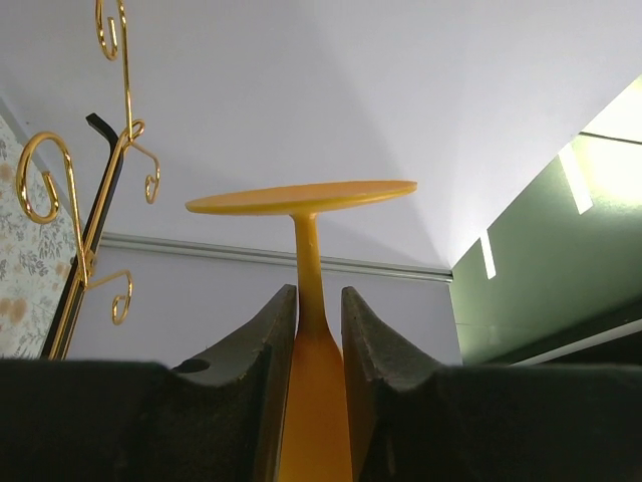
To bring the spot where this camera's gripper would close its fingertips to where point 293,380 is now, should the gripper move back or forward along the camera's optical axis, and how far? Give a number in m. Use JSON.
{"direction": "back", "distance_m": 0.021}

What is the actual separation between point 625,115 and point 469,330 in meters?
1.467

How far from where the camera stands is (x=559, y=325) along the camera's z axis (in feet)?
6.447

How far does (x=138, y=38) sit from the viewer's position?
0.507 meters

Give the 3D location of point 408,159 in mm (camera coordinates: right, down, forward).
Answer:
(155, -158, 708)

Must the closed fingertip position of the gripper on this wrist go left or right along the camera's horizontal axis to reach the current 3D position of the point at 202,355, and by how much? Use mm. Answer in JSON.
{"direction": "left", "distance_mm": 22}

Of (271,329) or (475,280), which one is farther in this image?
(475,280)

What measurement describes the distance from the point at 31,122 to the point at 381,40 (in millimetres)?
580

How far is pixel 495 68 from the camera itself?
0.549 metres

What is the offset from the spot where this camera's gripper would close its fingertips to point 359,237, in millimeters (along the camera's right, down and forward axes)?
(91, -40, 795)

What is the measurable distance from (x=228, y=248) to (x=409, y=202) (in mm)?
466

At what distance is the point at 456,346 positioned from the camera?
3.259 feet

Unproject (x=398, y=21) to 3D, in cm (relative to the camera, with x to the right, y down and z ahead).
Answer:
(9.4, -28.1, 48.5)

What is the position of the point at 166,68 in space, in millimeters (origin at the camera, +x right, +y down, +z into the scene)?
(-222, -250, 545)

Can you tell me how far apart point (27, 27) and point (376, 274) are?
83.9 cm

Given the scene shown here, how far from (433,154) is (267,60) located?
333 mm

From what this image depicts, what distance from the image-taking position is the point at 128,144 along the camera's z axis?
0.375 meters

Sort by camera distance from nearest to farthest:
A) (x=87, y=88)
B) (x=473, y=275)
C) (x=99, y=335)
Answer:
1. (x=87, y=88)
2. (x=99, y=335)
3. (x=473, y=275)

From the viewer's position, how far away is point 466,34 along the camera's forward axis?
50.3 centimetres

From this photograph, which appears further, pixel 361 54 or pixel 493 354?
pixel 493 354

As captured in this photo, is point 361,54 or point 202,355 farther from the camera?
point 361,54

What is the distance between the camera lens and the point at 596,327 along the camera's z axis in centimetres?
188.1

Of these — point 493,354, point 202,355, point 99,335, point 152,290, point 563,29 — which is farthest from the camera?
point 493,354

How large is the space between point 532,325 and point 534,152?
1582mm

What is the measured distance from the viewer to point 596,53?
532mm

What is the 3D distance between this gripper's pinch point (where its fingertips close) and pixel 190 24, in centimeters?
48.2

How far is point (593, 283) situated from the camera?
1.588m
